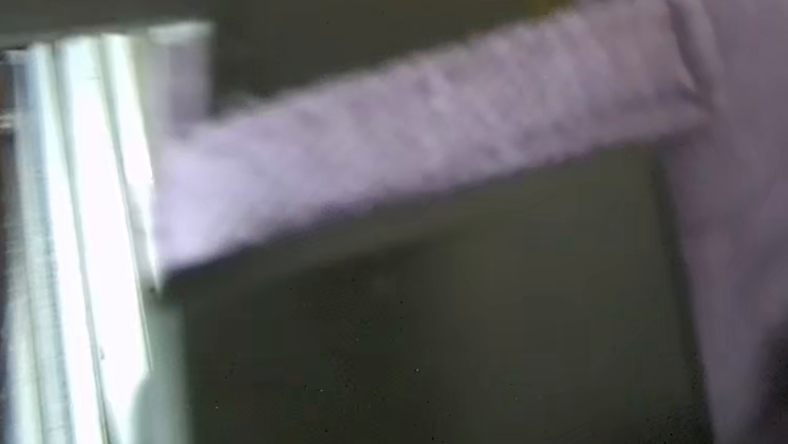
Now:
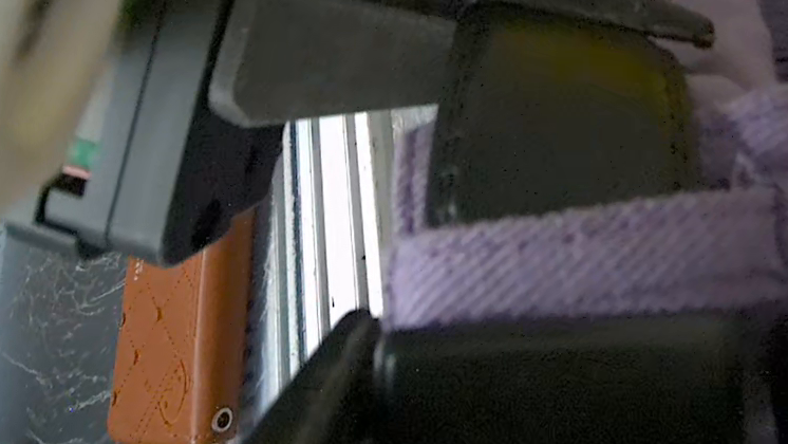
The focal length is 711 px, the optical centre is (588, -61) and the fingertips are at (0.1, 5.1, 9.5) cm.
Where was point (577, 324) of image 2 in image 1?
[453, 196]
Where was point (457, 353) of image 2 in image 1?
[281, 275]
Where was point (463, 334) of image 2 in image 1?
[287, 248]
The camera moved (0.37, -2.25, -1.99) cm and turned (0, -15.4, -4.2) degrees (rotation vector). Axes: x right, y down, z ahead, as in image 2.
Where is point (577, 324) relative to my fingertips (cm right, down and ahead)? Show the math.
Same point in image 1: (453, 196)
Lens distortion: small, but non-square pixels can throw off triangulation
Estimated depth ≈ 7.9 cm
Right of the camera ≈ -0.1 cm
Down from the camera ≈ 4.0 cm
Offset = (right, down, depth) - fingertips = (-0.1, 4.0, 7.9) - (0.1, 5.1, 9.5) = (-0.2, -1.1, -1.6) cm
Between the fingers? maybe
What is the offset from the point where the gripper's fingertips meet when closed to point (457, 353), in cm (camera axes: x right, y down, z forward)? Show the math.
Same point in image 1: (281, 275)
Lens distortion: small, but non-square pixels can throw off triangulation
Estimated depth ≈ 7.8 cm
Right of the camera ≈ -1.4 cm
Down from the camera ≈ 4.2 cm
Offset = (right, down, depth) - fingertips = (-1.4, 4.2, 7.8) - (0.1, 5.1, 9.5) = (-1.5, -0.9, -1.7) cm
Between the fingers? maybe
